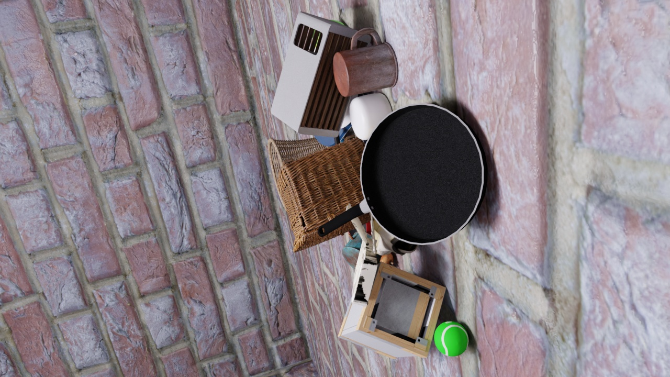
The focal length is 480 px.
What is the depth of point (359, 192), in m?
1.249
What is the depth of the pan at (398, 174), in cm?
81.9
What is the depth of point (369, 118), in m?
1.009
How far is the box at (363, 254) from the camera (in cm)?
94.9
